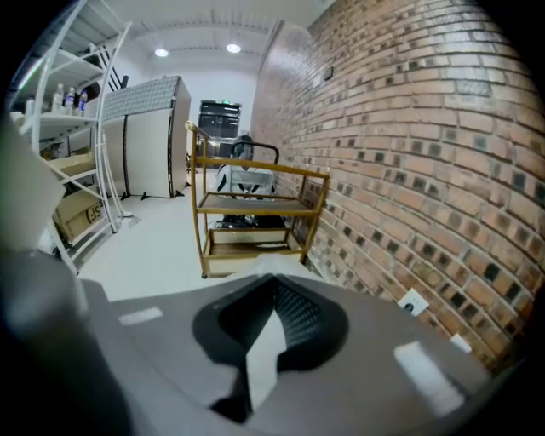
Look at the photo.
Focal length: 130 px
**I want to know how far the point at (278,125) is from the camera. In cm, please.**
150.8

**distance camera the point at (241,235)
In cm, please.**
94.1

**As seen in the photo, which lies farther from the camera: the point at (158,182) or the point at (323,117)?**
point at (158,182)

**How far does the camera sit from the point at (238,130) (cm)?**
457.9

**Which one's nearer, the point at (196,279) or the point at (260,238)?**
point at (196,279)

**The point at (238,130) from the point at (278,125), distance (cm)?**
408.0

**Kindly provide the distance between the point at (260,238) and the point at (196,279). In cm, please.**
53.9

